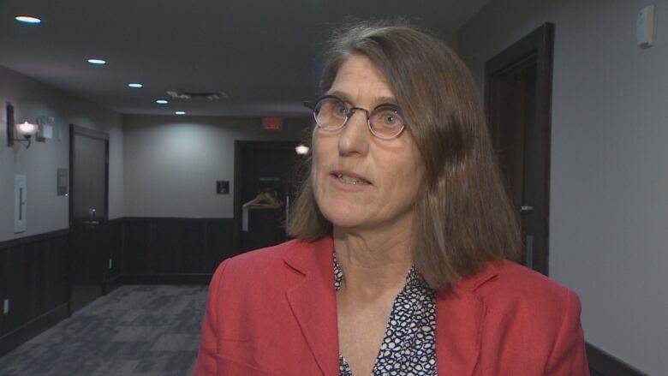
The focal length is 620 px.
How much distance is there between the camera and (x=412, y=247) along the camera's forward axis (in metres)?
1.01

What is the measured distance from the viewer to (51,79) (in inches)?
235

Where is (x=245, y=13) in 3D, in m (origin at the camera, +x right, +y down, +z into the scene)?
(-0.50, -0.99, 3.54)

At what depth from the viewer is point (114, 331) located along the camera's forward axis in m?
6.09

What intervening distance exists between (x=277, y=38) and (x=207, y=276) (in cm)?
569

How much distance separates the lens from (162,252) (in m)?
9.15

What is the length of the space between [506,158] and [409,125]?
2508mm

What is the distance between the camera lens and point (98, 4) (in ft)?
11.1

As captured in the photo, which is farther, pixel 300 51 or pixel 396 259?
pixel 300 51

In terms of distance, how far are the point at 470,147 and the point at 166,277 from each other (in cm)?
868

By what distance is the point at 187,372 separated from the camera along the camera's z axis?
183 inches

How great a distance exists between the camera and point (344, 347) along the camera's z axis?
39.4 inches

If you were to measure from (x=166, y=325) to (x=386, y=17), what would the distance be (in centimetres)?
411

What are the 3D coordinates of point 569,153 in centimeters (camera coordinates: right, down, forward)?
(89, -13, 236)

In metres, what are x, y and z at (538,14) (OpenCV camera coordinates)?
(0.88, -0.75, 2.68)

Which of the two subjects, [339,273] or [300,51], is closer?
[339,273]

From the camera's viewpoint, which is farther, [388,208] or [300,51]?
[300,51]

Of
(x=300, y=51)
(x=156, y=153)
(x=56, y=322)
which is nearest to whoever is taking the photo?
(x=300, y=51)

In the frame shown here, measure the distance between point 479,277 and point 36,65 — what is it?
17.0 ft

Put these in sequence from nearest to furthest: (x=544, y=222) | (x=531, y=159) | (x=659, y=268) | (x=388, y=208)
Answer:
(x=388, y=208) < (x=659, y=268) < (x=544, y=222) < (x=531, y=159)

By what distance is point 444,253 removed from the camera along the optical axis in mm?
971

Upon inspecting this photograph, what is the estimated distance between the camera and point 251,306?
101cm

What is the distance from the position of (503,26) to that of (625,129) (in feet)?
4.36
